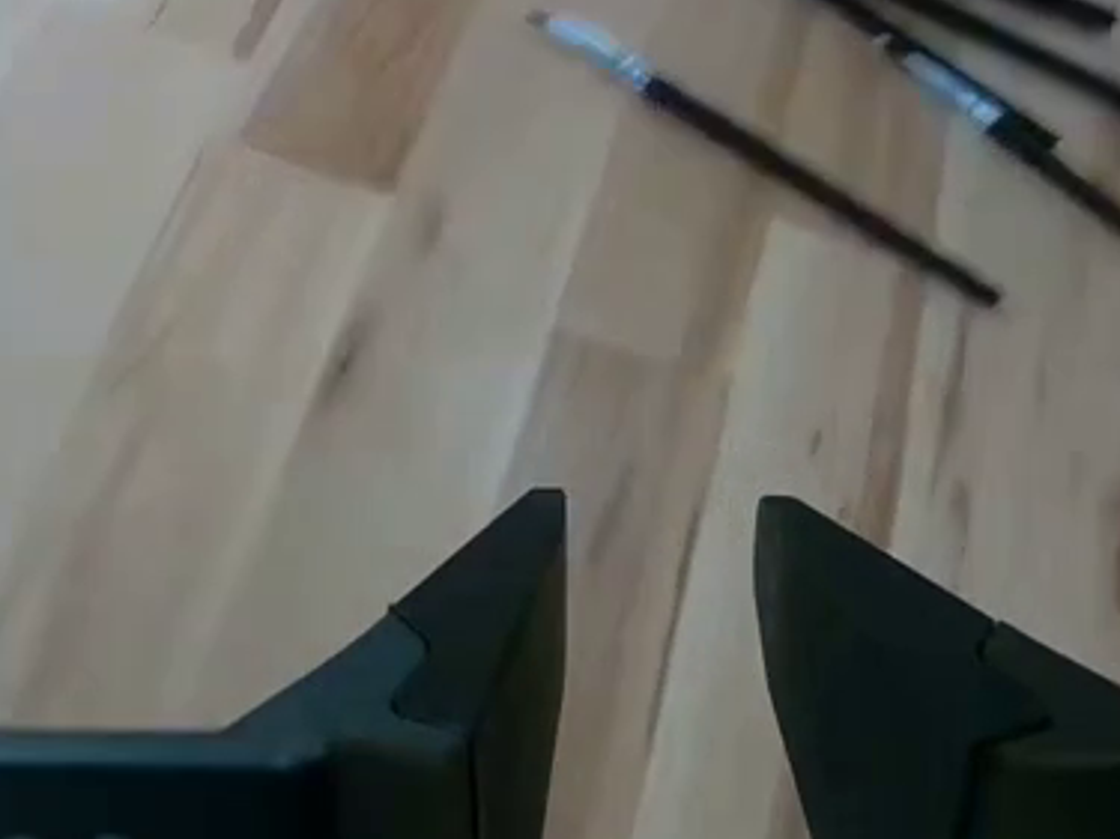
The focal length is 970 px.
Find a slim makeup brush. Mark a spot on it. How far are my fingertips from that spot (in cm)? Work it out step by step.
Where the fingertips would meet: pixel (681, 546), depth ≈ 11.0 cm
Slim makeup brush: pixel (580, 37), depth ≈ 25.1 cm
Forward = object depth - fingertip depth = 25.1 - 11.0 = 14.1 cm
Right of the fingertips ≈ -1.3 cm
Down from the fingertips ≈ -10.7 cm
Straight-line distance = sqrt(forward^2 + right^2 + down^2) = sqrt(14.1^2 + (-1.3)^2 + (-10.7)^2) = 17.7 cm
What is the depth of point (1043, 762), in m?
0.055
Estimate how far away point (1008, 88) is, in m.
0.277
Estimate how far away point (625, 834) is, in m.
0.185
